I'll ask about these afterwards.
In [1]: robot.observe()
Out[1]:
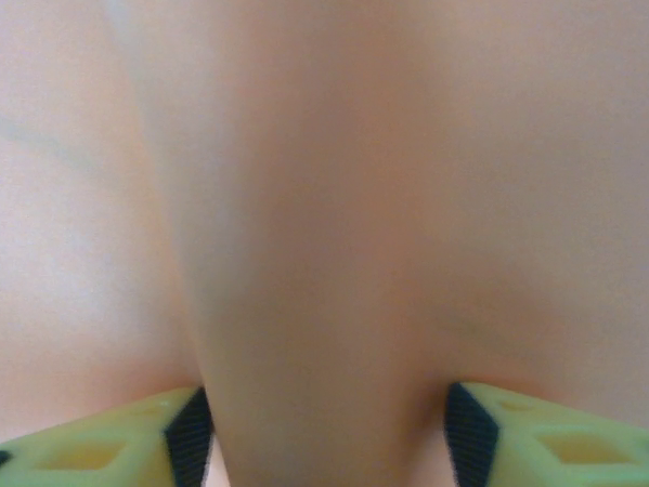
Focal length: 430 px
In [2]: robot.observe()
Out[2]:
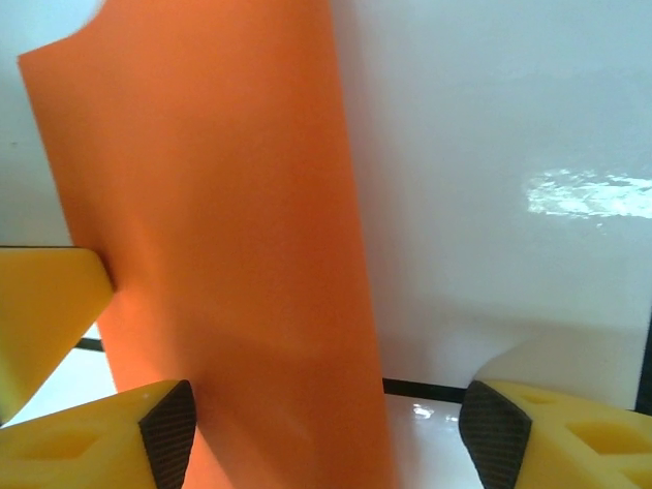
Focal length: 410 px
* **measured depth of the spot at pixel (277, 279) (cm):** 9
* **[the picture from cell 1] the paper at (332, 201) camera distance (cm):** 8
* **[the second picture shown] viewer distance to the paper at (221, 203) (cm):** 9
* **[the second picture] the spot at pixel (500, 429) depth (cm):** 8
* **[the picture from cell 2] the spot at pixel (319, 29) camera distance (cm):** 8
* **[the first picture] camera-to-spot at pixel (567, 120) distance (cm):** 8
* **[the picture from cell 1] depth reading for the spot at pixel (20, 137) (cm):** 8
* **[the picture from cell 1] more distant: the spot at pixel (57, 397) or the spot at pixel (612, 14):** spot at pixel (57, 397)
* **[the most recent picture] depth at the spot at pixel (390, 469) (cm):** 10
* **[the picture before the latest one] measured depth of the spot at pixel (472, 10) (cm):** 7
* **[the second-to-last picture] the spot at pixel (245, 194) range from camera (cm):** 7
